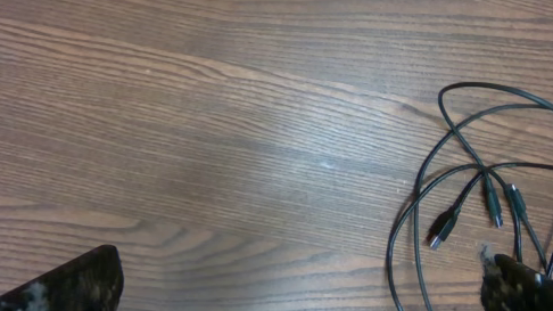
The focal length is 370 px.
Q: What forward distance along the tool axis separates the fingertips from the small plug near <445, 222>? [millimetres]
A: about 223 mm
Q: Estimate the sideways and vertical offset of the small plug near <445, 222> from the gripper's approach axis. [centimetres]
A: right: 13.7 cm / down: 16.5 cm
